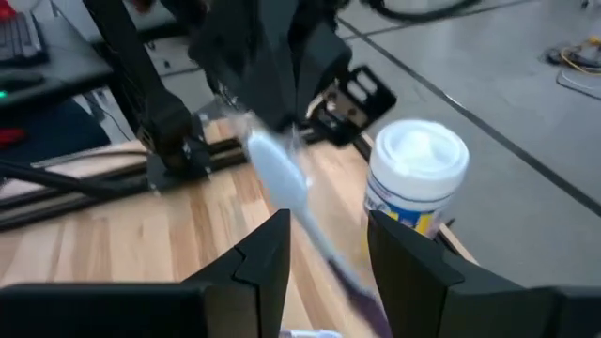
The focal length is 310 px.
(1) To blur out the white Lysol wipes canister for privacy, which half of the image can stay sharp, left or right?
A: left B: right
Solution: A: left
(2) If I push the white Lysol wipes canister from its left side, will it move away from the centre or toward the centre of the photo?
A: toward the centre B: away from the centre
Solution: B: away from the centre
